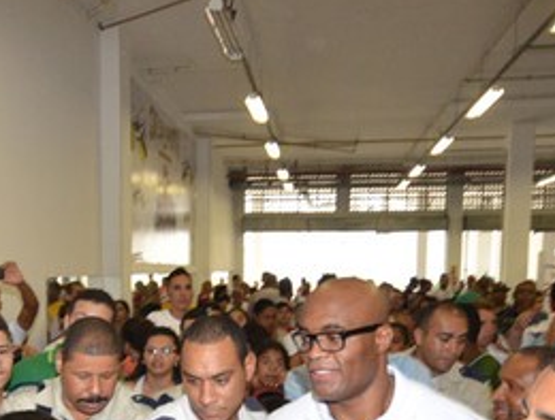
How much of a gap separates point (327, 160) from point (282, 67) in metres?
8.18

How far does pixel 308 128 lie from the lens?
48.3ft

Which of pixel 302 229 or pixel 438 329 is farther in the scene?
pixel 302 229

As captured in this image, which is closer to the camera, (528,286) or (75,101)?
(75,101)

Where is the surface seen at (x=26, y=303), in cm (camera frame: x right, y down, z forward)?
(-184, 69, 435)

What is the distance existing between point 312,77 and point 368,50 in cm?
142

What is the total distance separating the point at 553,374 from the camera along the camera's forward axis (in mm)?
1380

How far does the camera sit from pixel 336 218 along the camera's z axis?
1971 centimetres

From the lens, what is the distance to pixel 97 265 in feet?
25.1

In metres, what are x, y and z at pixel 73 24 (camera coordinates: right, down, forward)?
(-2.33, -2.04, 7.29)

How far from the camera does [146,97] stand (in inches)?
416

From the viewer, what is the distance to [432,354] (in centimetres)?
400

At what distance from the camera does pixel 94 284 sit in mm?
7350

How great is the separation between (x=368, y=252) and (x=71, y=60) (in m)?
15.2

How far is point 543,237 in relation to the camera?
2070 cm

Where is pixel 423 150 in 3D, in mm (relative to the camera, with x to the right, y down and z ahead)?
(3584, -1357, 16780)

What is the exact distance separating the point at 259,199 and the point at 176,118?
7.76 m

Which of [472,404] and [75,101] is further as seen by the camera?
[75,101]

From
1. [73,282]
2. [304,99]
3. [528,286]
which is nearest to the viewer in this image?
[73,282]

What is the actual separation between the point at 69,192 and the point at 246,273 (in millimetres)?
13424

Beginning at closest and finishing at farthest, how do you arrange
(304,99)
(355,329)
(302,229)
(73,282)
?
(355,329), (73,282), (304,99), (302,229)

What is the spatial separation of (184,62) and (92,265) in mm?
3951

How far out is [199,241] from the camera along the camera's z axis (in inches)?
573
